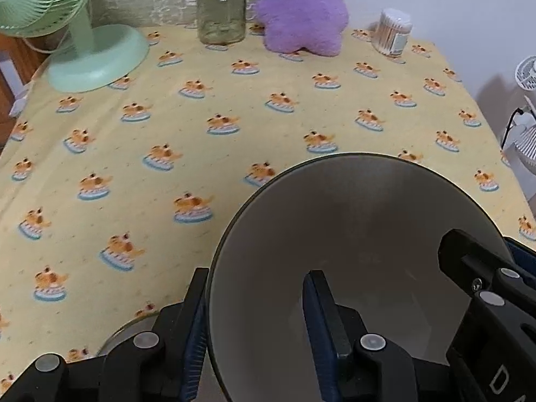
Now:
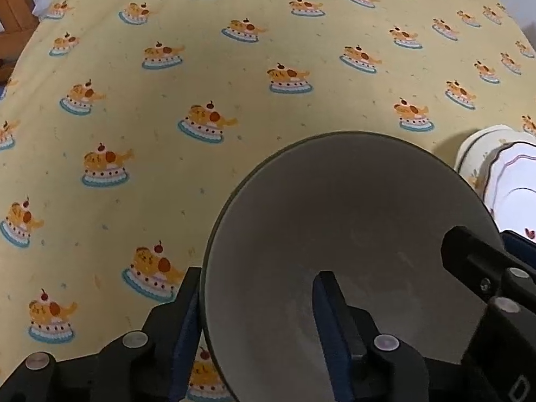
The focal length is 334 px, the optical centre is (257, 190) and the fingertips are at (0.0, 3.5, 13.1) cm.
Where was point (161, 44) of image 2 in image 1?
[94, 175]
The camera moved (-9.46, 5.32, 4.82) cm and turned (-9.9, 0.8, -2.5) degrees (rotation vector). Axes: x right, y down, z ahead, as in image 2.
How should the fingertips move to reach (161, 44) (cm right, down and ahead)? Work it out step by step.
In image 1: (94, 175)
Lens distortion: too large to triangulate
Depth by eye ≈ 28.2 cm
Right of the camera ≈ -9.0 cm
Down from the camera ≈ -13.7 cm
Offset = (right, down, depth) - fingertips = (-9.0, -13.7, 28.2) - (0.0, 3.5, 13.1) = (-9.0, -17.2, 15.1) cm
Would closing now pinch that exact spot? no
